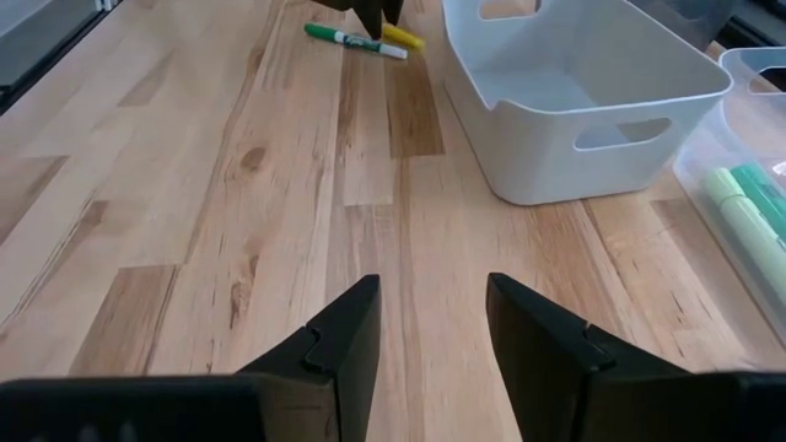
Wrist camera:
Question: Where do I need to move, side to side and up and down, to be pointing at the yellow marker near 394,32?
[A] left by 2cm, down by 10cm [B] left by 2cm, up by 10cm
Answer: B

Question: Where do I need to move, side to side and up and down, to be pointing at the white bin near 582,90?
[A] left by 16cm, down by 4cm [B] right by 16cm, down by 4cm [C] right by 16cm, up by 4cm [D] left by 16cm, up by 4cm
Answer: C

Question: Where do I need to move, side to side and up and down, to be pointing at the green marker near 328,34?
[A] right by 10cm, down by 10cm [B] left by 10cm, down by 10cm [C] left by 10cm, up by 10cm [D] right by 10cm, up by 10cm
Answer: C

Question: Along the approach axis only, how far from the fingertips to the white bin near 582,90?
[A] 29cm [B] 43cm
Answer: A

Question: If we only count the gripper's forward direction, how far is the yellow marker near 394,32 from the fingertips?
[A] 18cm [B] 38cm
Answer: B

Question: What forward distance along the gripper's pointing direction separates the fingertips from the green marker near 328,34?
[A] 27cm [B] 40cm
Answer: B

